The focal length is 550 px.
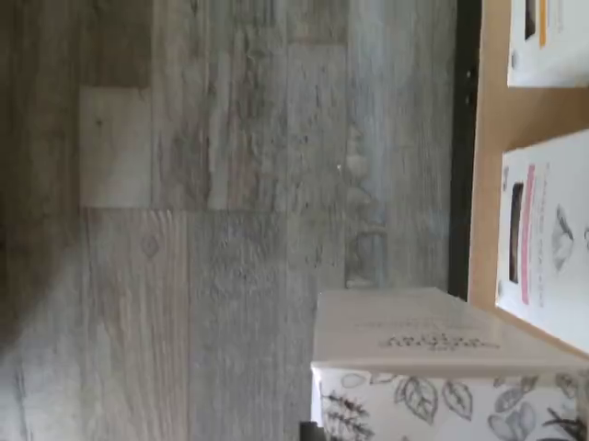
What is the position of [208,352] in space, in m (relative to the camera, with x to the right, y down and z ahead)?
(-0.086, 0.111, 0.507)

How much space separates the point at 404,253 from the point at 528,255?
0.15m

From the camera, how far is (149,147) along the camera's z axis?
19.56 inches

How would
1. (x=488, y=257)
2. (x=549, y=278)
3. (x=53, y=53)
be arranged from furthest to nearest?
(x=53, y=53)
(x=488, y=257)
(x=549, y=278)

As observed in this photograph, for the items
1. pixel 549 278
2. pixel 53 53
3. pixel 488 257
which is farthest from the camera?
pixel 53 53

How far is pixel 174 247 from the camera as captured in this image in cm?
50.2

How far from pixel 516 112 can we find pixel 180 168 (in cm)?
28.4

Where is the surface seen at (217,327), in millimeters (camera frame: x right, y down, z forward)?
(-77, 88, 506)

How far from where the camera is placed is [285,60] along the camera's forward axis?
495mm

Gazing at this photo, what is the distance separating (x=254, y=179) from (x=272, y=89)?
82 millimetres

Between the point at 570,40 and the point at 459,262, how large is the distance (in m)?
0.23

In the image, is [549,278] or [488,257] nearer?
[549,278]

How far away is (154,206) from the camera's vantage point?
19.66 inches

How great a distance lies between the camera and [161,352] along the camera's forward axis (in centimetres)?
50.6

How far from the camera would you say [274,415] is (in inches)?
20.13

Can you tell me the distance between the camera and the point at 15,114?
49.4cm

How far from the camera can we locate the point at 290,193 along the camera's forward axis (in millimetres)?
501

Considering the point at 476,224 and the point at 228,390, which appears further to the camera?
the point at 228,390

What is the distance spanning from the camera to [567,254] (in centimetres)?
31.4

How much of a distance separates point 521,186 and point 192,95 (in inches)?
11.28

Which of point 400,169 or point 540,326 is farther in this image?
point 400,169

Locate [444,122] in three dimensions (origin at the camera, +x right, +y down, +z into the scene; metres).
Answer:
(0.128, -0.097, 0.500)

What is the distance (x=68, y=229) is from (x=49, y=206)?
2.6 centimetres
